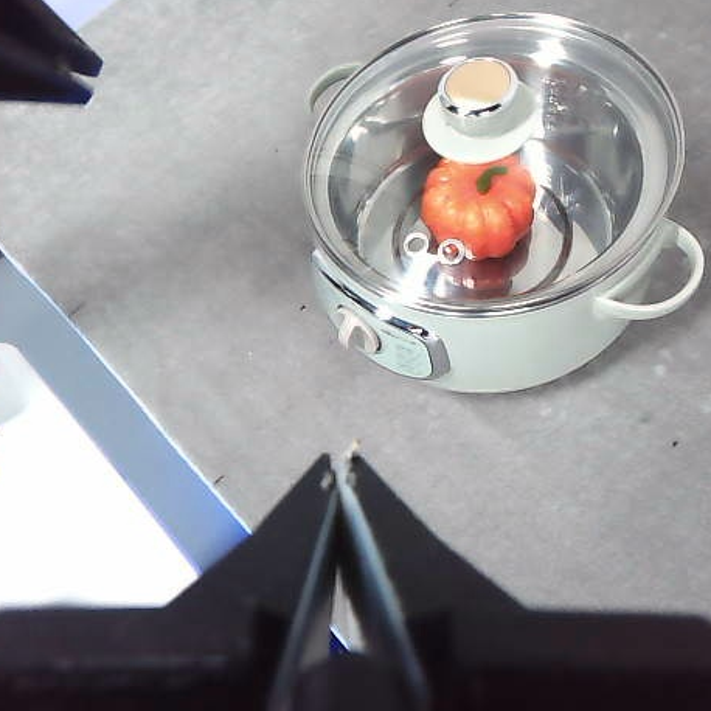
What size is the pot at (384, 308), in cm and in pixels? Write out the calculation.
Real size: about 26.5 cm
Opposite edges: (468, 18), (527, 386)
Size in pixels = sqrt((527 - 468)^2 + (386 - 18)^2) = 373 px
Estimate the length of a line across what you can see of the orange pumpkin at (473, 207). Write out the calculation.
Real size: about 7.6 cm
Opposite edges: (421, 210), (531, 205)
Size in pixels = sqrt((531 - 421)^2 + (210 - 205)^2) = 110 px
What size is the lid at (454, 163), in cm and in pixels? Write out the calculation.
Real size: about 23.6 cm
Opposite edges: (306, 163), (680, 163)
Size in pixels = 680 - 306 = 374 px
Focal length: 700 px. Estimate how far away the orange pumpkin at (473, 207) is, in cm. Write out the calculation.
Depth = focal length * real size / size in pixels = 700 * 7.6 / 110 = 48.4 cm
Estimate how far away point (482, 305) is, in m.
0.408
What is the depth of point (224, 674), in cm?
5.2
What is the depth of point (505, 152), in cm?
41.8
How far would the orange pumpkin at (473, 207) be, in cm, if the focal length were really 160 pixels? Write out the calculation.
Depth = focal length * real size / size in pixels = 160 * 7.6 / 110 = 11.1 cm
